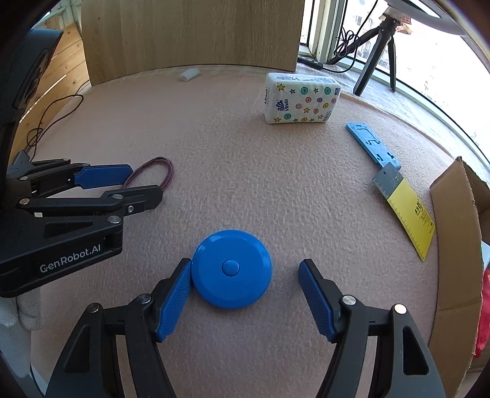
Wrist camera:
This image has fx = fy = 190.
camera-to-blue disc located at (x=232, y=265) distance: 10.8 centimeters
true width of the blue disc located at (x=232, y=265): 4.9 centimeters
